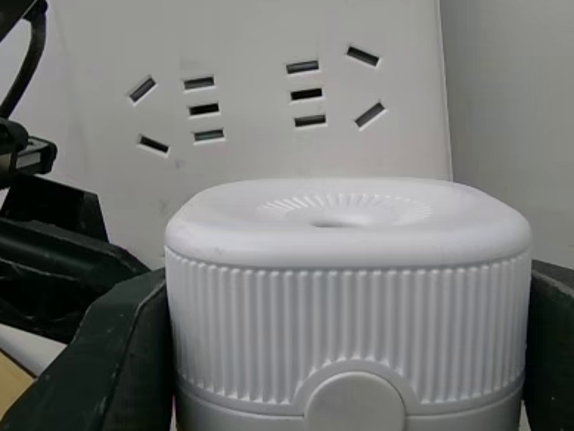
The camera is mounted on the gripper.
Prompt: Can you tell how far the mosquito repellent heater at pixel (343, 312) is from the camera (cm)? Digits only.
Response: 7.3

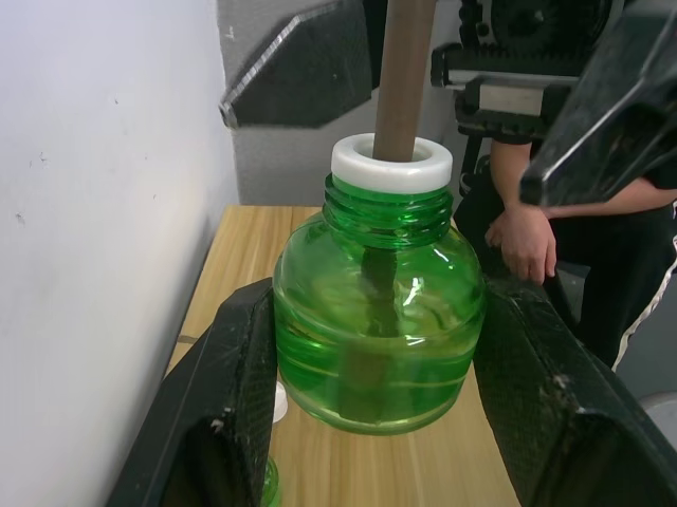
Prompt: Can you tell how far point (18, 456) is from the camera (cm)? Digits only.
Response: 20.4

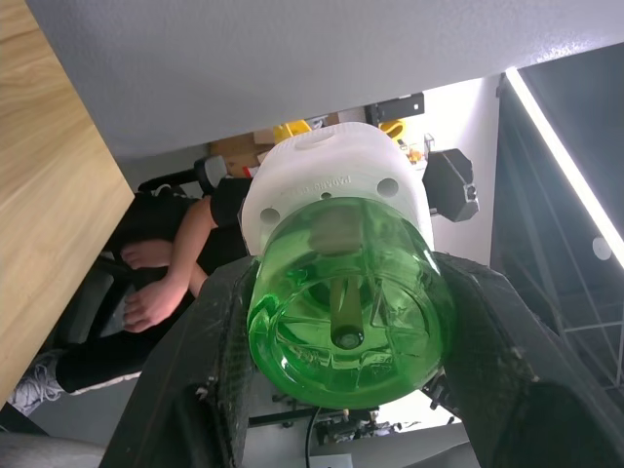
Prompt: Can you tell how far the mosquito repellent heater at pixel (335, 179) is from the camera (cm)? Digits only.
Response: 10.3

